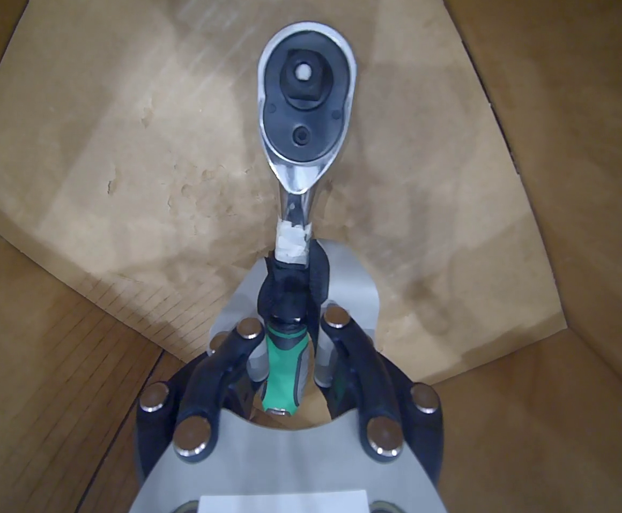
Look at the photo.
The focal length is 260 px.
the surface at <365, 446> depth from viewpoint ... 5.6 cm
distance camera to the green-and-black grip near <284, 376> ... 12.0 cm
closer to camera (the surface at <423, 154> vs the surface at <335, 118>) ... the surface at <335, 118>
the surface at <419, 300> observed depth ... 14.8 cm
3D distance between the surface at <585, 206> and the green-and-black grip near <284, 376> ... 13.3 cm
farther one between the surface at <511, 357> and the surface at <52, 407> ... the surface at <511, 357>
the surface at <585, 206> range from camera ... 8.3 cm
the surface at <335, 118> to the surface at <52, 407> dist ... 17.0 cm
